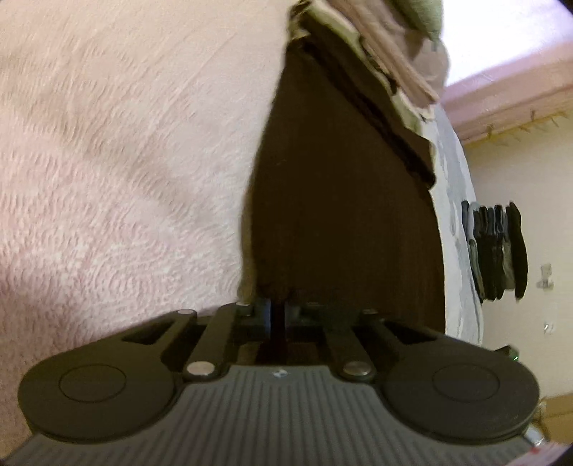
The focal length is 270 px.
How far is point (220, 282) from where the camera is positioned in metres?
0.125

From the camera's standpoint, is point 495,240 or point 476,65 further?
point 476,65

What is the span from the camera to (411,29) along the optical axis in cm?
45.2

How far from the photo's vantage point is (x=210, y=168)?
13.4 centimetres

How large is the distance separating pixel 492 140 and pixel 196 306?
256.3 centimetres

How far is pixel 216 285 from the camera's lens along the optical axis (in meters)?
0.124

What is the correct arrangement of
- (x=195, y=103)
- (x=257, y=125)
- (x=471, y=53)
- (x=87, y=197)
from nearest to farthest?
(x=87, y=197) < (x=195, y=103) < (x=257, y=125) < (x=471, y=53)

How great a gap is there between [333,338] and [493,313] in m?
1.995

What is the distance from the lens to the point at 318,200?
0.606ft

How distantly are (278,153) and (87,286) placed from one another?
138 millimetres

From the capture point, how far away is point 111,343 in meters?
0.063

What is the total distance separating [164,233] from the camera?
0.110 meters

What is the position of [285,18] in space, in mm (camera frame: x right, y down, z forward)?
(0, -253, 232)

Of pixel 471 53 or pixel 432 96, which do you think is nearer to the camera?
pixel 432 96

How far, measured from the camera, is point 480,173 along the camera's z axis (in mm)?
1760

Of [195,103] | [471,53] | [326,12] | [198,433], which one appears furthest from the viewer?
[471,53]

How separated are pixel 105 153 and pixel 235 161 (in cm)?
7.4

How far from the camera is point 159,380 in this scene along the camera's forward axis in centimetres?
5.2

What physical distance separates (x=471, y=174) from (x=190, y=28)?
94.15 inches

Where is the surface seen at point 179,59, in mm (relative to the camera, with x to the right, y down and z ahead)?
(-66, -110, 129)

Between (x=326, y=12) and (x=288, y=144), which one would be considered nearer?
(x=288, y=144)

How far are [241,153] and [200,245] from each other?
2.49 inches

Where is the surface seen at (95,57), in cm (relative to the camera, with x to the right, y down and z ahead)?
(-10.1, -9.5, 8.9)
